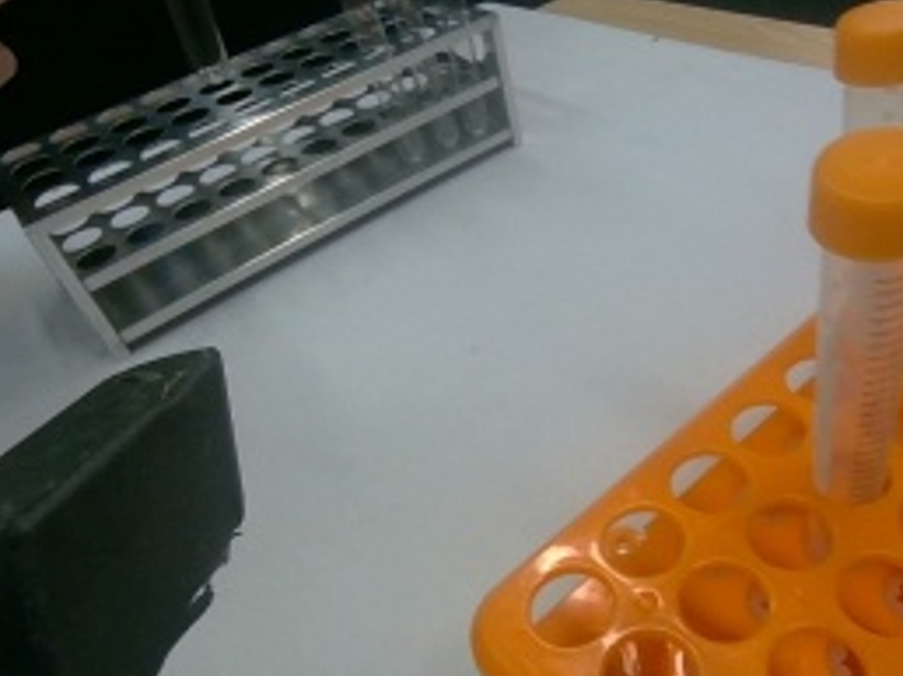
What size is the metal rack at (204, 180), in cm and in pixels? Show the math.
Real size ≈ 24.1 cm
Opposite edges: (46, 261), (494, 21)
Size in the image = sqrt((494 - 46)^2 + (261 - 21)^2) = 508 px
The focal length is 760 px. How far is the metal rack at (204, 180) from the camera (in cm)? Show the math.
Distance = focal length * real size / size in the image = 760 * 24.1 / 508 = 36.1 cm
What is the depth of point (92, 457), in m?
0.068
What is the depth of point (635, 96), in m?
0.457
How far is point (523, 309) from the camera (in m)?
0.323
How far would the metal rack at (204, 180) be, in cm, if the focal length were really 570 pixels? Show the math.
Distance = focal length * real size / size in the image = 570 * 24.1 / 508 = 27.0 cm
